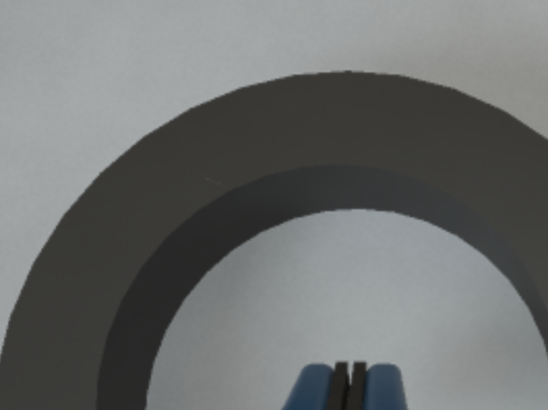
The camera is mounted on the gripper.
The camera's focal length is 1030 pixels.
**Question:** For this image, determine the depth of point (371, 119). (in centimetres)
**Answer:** roughly 17.9 cm

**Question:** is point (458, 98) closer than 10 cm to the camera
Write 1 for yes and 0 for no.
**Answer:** 0

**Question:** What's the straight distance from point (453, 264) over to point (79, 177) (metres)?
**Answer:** roughly 0.078 m

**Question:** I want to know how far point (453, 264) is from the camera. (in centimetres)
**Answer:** roughly 19.2 cm

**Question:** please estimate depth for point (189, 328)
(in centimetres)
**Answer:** roughly 19.9 cm

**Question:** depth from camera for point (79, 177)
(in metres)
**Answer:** roughly 0.215 m

